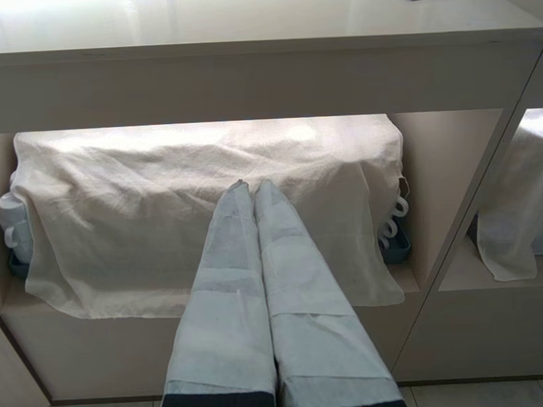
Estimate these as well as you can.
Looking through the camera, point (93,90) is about 51.6 centimeters away.
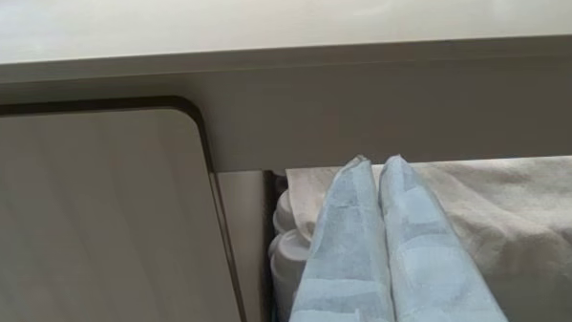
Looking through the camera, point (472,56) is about 40.3 centimeters away.
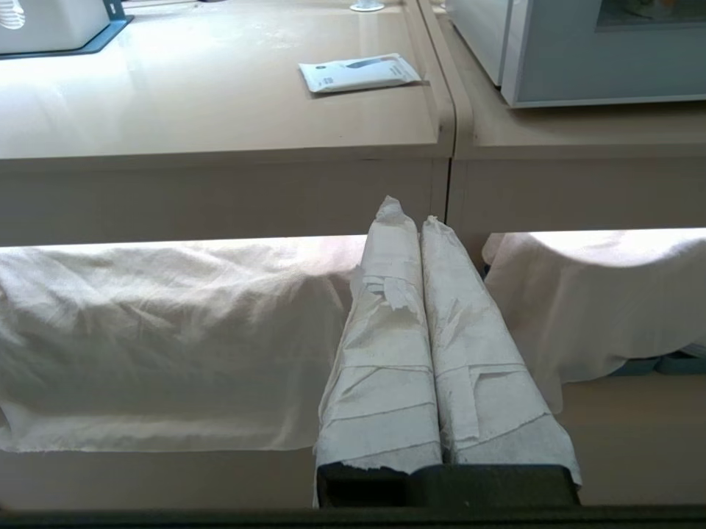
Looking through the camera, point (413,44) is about 61.7 centimeters away.
